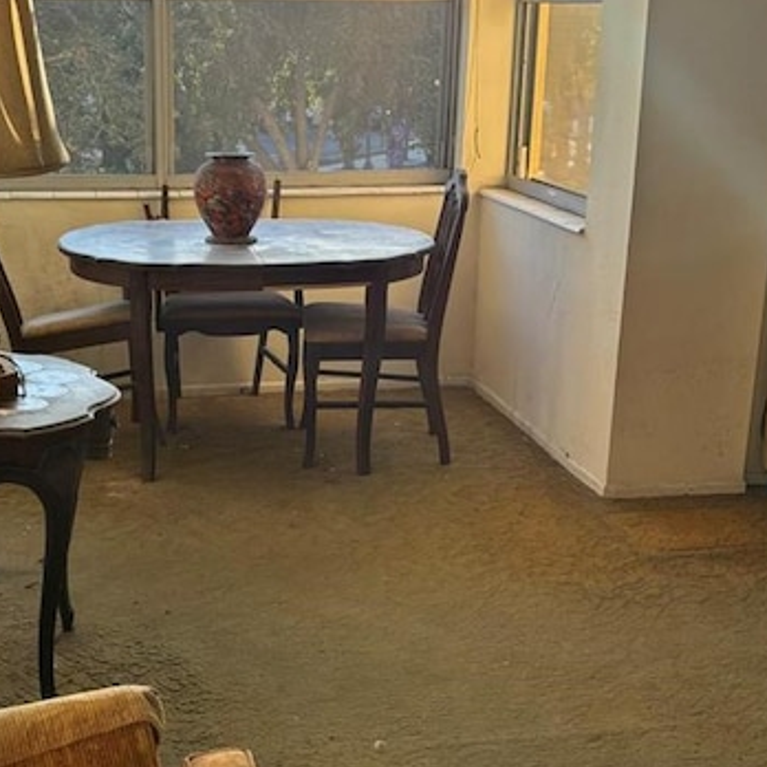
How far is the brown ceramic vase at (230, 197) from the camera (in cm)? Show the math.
Opposite edges: (238, 149), (237, 245)
Real span ≈ 32.4 cm
Apparent span = √((238 - 237)² + (245 - 149)²) = 96 px
Focal length ≈ 1360 px
Depth = focal length × real span / apparent span = 1360 × 32.4 / 96 = 459.0 cm
